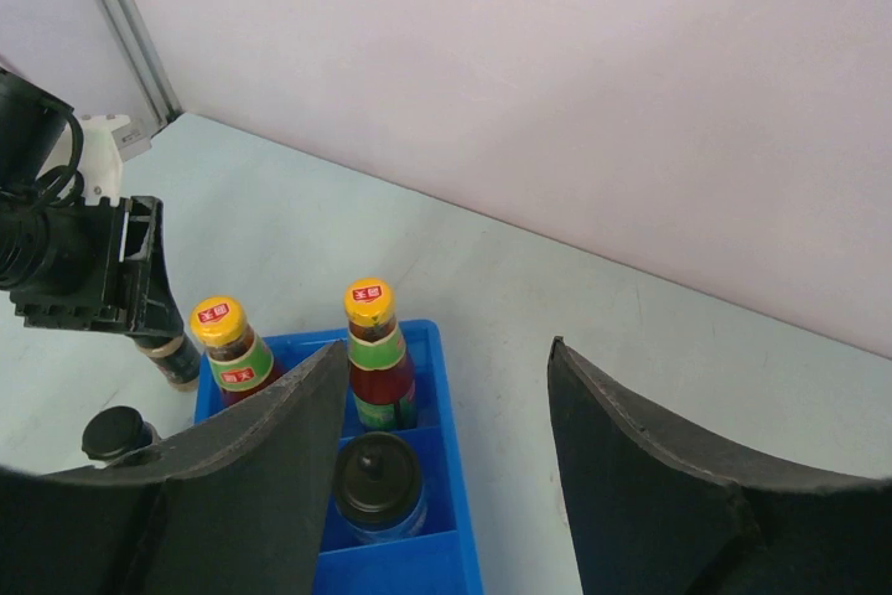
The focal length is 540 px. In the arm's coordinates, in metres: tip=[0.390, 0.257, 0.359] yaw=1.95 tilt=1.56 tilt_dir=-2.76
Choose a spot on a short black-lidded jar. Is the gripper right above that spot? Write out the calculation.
Short black-lidded jar: at (117, 434)
Where the gripper would land: (446, 587)
Error right in the image ≈ -0.238 m
Error up in the image ≈ 0.079 m
Image right, in the arm's axes = (cos(yaw), sin(yaw)) = (cos(1.95), sin(1.95)) = (-0.370, 0.929)
Image up, in the arm's axes = (-sin(yaw), cos(yaw)) = (-0.929, -0.370)
Move = error right × image right + error up × image up = -0.238 × (-0.370, 0.929) + 0.079 × (-0.929, -0.370) = (0.015, -0.250) m
Target = tip + move = (0.390, 0.257) + (0.015, -0.250) = (0.405, 0.007) m
Distance to move = √(0.015² + (-0.250)²) = 0.250 m
Lined up (within 0.02 m)? 0.250 ≥ 0.02, so no
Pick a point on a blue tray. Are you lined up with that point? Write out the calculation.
Blue tray: at (426, 563)
Where the gripper would land: (446, 587)
Error right in the image ≈ -0.016 m
Error up in the image ≈ 0.015 m
Image right, in the arm's axes = (cos(yaw), sin(yaw)) = (cos(1.95), sin(1.95)) = (-0.370, 0.929)
Image up, in the arm's axes = (-sin(yaw), cos(yaw)) = (-0.929, -0.370)
Move = error right × image right + error up × image up = -0.016 × (-0.370, 0.929) + 0.015 × (-0.929, -0.370) = (-0.008, -0.020) m
Target = tip + move = (0.390, 0.257) + (-0.008, -0.020) = (0.382, 0.237) m
Distance to move = √((-0.008)² + (-0.020)²) = 0.022 m
Lined up (within 0.02 m)? 0.022 ≥ 0.02, so no
